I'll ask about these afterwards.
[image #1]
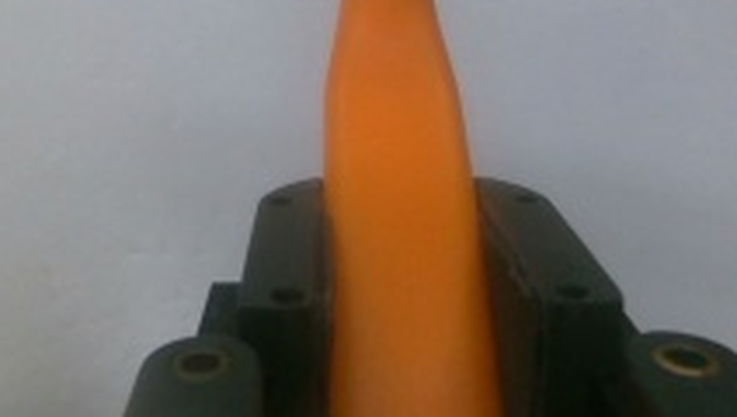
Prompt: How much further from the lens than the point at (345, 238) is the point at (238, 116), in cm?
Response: Just about 11.7 cm.

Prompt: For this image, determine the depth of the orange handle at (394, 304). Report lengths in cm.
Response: About 9.1 cm from the camera.

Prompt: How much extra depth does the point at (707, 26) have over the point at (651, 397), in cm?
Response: The point at (707, 26) sits 18.4 cm further back.

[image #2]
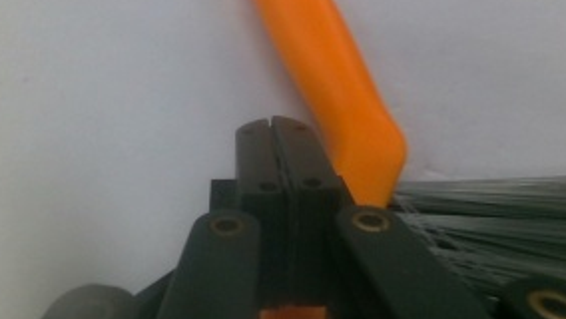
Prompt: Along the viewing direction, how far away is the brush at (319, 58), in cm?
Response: 12.3 cm or so.

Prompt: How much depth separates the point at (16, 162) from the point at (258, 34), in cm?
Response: The point at (258, 34) is 2.7 cm farther back.

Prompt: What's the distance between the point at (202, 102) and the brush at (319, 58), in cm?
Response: My estimate is 4.1 cm.

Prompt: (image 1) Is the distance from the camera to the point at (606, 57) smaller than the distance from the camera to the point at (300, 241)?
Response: No

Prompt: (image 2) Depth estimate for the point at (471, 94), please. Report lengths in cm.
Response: 14.7 cm.

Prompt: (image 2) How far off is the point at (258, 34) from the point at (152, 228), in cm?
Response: I'd say 7.6 cm.

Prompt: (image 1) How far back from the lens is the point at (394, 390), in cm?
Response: 8.5 cm from the camera.

